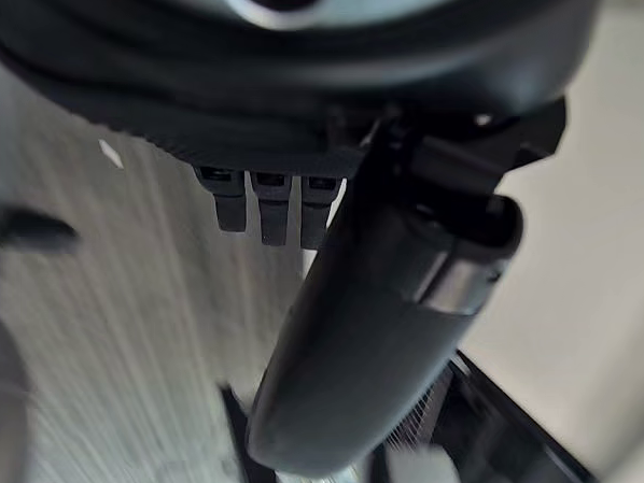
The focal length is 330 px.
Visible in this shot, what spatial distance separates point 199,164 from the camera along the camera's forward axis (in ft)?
0.27

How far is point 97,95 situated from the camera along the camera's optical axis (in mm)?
52

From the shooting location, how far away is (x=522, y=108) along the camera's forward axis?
0.05m

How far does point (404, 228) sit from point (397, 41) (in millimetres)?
25

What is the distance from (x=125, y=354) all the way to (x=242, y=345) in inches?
12.19

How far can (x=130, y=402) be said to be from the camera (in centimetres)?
92.3

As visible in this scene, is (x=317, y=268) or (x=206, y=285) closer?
(x=317, y=268)

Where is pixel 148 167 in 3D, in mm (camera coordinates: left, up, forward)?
(349, 149, 669)

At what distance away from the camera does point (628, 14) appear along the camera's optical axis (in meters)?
0.23

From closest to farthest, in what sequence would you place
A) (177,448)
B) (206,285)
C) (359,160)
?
1. (359,160)
2. (206,285)
3. (177,448)

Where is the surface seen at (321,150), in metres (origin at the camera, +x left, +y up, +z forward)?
(0.000, 0.018, 0.063)

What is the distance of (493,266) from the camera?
50 millimetres

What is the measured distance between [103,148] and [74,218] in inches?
6.04

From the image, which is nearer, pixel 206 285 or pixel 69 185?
pixel 69 185

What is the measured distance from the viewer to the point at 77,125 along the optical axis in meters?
0.58

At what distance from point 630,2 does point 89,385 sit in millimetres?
1157

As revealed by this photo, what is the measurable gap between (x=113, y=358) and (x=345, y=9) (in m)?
1.01

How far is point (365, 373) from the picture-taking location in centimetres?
6.1

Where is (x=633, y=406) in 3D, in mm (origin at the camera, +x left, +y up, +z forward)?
(-281, -148, 281)

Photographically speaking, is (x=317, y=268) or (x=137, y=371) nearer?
(x=317, y=268)

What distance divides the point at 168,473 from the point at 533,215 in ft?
4.49

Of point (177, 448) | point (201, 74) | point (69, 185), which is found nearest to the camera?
point (201, 74)

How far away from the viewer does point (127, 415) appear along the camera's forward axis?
938 millimetres
